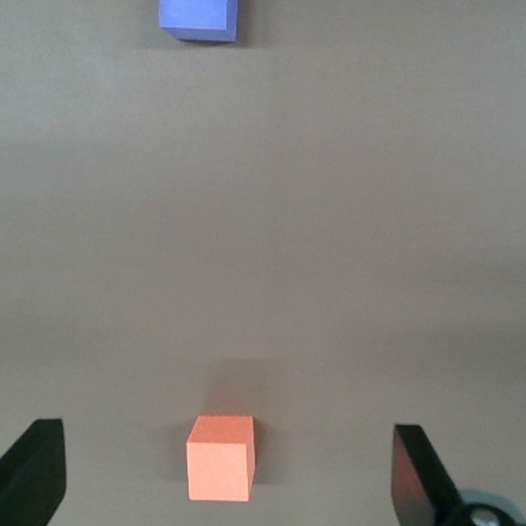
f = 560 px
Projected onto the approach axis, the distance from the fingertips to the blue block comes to 34.4 centimeters.
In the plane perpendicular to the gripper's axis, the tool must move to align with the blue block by 4.8 centimeters left and 21.3 centimeters up.
